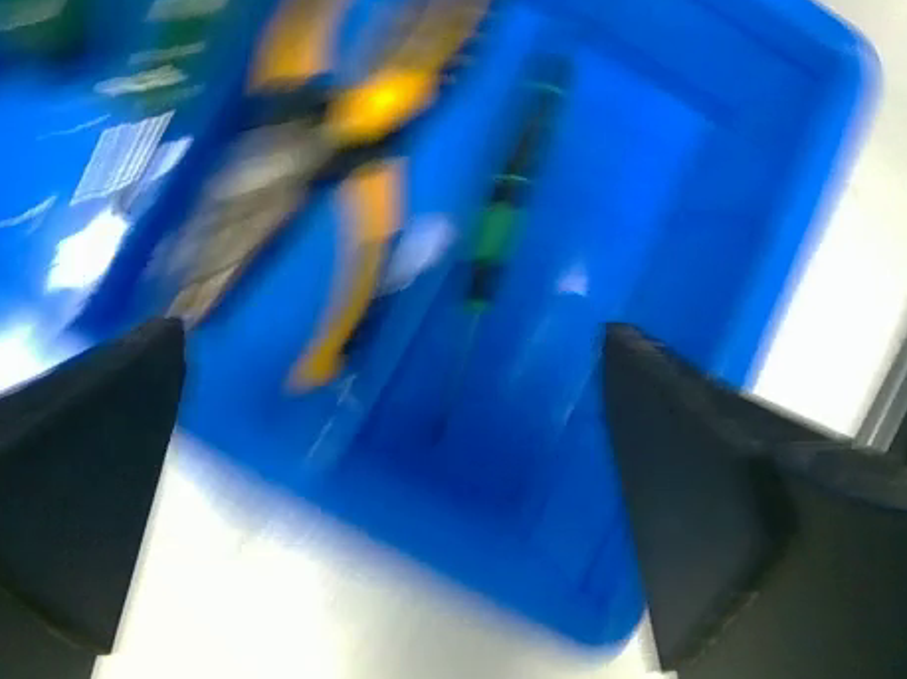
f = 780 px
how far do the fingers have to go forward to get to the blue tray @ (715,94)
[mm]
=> Approx. 139 millimetres.
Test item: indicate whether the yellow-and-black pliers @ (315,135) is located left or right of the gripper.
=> Looks like left.
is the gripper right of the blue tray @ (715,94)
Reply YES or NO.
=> NO.
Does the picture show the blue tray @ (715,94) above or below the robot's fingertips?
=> In the picture, the blue tray @ (715,94) is above the robot's fingertips.
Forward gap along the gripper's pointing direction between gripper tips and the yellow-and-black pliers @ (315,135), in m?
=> Approximately 0.110 metres.
